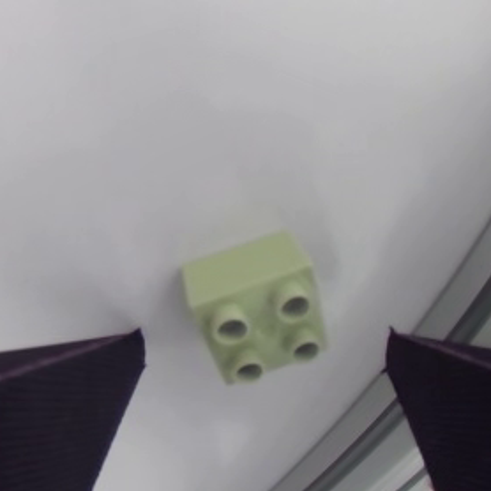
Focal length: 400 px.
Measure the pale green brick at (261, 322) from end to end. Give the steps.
Real size ≈ 3.5 cm
Endpoints: (235, 245), (277, 367)
Size in pixels = sqrt((277 - 235)^2 + (367 - 245)^2) = 129 px
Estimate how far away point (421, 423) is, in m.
0.081
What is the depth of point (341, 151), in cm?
10.6
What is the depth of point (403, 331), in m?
0.146
